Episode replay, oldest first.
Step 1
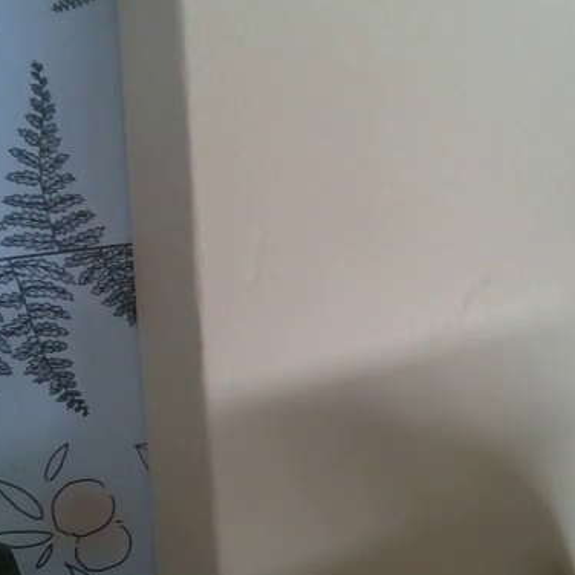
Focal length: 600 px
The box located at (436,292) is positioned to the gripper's right.
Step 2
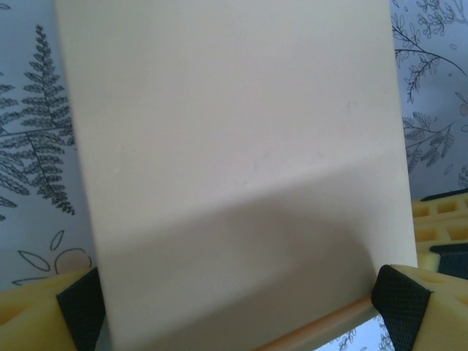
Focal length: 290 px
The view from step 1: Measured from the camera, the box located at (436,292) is 87 mm away.
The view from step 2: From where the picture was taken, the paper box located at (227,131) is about 75 mm away.
